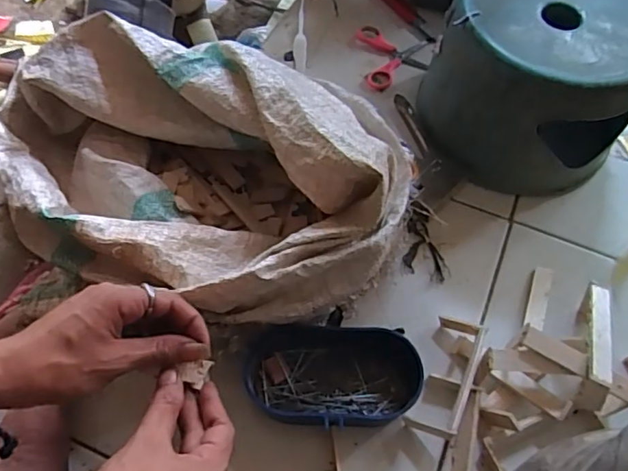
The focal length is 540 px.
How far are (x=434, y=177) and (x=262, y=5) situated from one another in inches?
21.11

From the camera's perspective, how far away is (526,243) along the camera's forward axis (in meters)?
0.612

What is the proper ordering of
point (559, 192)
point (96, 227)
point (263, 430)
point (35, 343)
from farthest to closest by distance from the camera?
point (559, 192) > point (263, 430) > point (96, 227) > point (35, 343)

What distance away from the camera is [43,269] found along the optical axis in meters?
0.707

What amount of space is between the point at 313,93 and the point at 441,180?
0.624 feet

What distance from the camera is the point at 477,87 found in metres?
0.555

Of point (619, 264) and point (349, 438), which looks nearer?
point (349, 438)

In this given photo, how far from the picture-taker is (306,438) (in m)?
0.507

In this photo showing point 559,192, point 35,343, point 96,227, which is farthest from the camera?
point 559,192

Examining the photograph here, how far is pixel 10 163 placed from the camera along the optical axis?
546 mm

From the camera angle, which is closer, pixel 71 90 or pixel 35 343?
pixel 35 343

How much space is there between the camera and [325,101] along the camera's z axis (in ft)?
1.742

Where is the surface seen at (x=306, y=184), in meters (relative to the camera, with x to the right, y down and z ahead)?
(-0.006, -0.044, 0.471)

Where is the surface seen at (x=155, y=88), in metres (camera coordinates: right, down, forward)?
(-0.166, -0.156, 0.574)

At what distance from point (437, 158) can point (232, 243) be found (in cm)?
28.5

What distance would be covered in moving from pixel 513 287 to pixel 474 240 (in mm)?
68

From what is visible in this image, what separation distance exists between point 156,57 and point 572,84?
0.411 meters

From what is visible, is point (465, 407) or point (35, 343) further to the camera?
point (465, 407)

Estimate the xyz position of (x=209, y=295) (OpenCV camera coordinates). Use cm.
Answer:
(-8.4, 4.8, 44.1)

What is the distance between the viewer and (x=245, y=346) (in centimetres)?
52.0

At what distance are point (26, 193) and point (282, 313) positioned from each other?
253 mm

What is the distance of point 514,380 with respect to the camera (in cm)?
51.4

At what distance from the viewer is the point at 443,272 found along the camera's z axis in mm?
583
